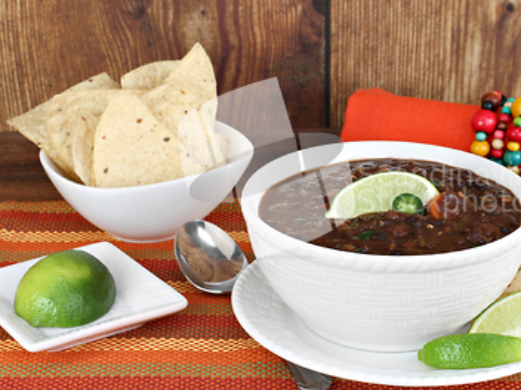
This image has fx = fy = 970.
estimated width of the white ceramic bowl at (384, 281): 11.5 cm.
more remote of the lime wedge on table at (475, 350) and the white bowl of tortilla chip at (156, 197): The white bowl of tortilla chip.
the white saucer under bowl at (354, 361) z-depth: 43.6 cm.
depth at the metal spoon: 52.0 cm.
